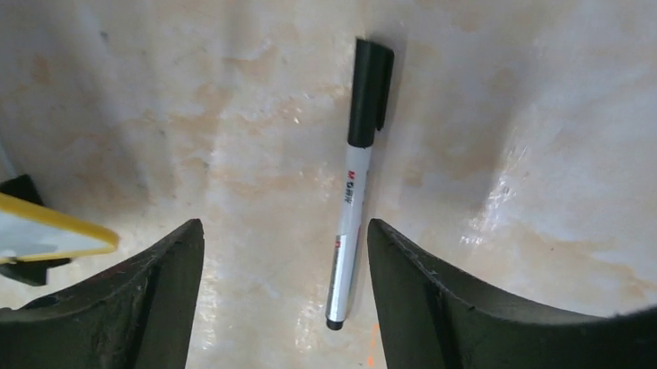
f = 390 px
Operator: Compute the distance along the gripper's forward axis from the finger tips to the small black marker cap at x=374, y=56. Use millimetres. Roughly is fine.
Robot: 47 mm.
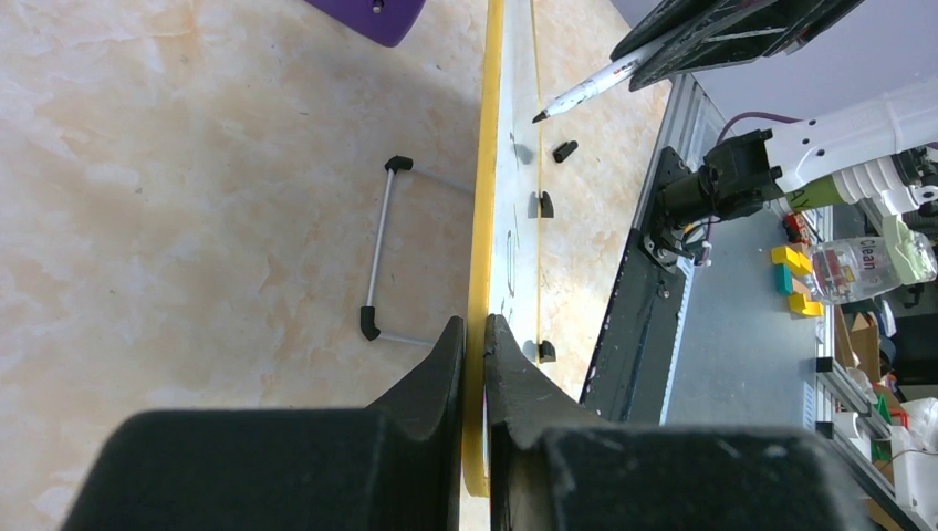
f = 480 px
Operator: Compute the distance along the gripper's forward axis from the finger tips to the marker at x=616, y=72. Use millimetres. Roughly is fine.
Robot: 140 mm.
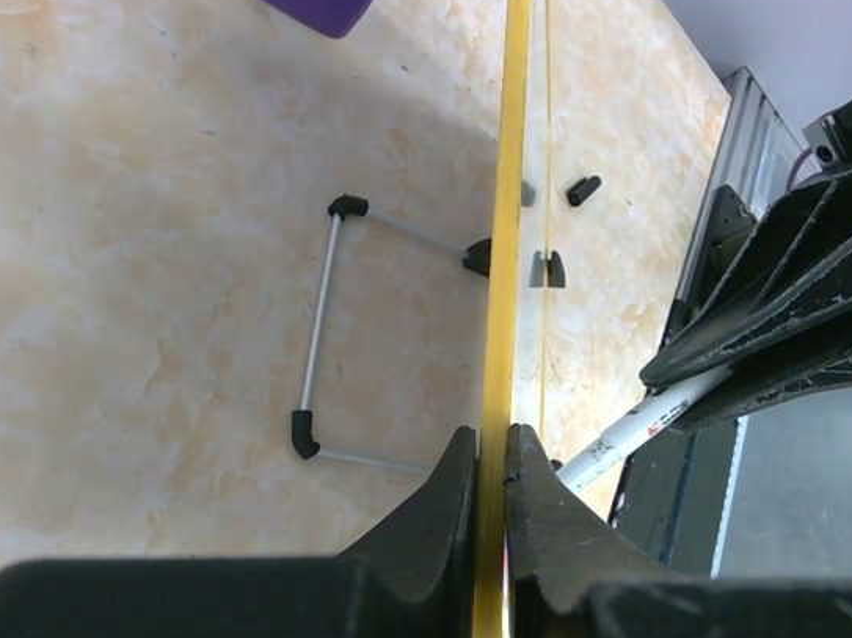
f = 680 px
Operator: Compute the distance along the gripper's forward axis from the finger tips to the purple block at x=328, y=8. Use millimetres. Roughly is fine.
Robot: 339 mm.
